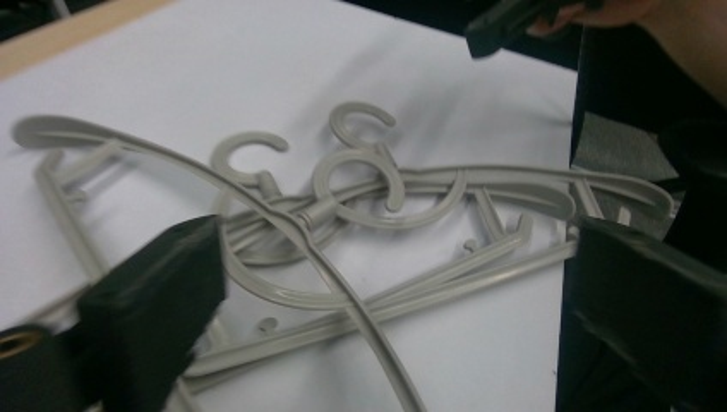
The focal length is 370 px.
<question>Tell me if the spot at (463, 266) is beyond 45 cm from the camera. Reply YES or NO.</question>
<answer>NO</answer>
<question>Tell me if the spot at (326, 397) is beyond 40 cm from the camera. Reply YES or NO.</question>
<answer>NO</answer>
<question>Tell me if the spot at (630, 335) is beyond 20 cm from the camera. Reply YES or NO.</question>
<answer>NO</answer>
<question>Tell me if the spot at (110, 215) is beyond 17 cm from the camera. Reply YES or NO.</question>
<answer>YES</answer>
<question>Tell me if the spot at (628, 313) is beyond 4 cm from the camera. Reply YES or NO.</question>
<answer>YES</answer>
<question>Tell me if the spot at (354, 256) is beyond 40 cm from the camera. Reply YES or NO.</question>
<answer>NO</answer>
